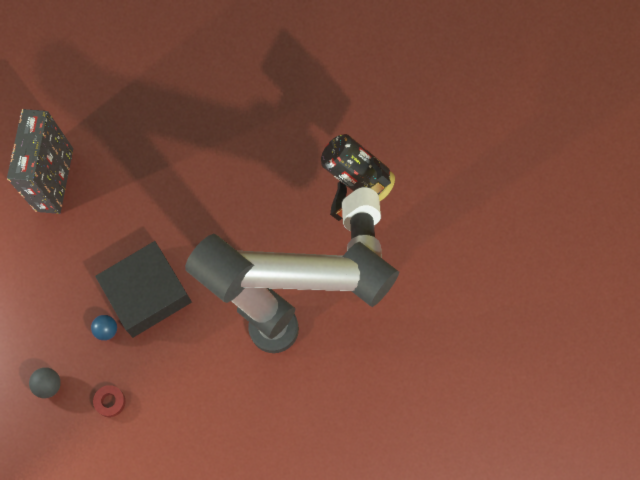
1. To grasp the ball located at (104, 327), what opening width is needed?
about 0.2 ft
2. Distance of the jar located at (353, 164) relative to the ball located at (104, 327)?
about 2.2 ft
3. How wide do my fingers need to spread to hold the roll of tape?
about 0.2 ft
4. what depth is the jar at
about 7.3 ft
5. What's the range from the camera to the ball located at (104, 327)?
about 8.1 ft
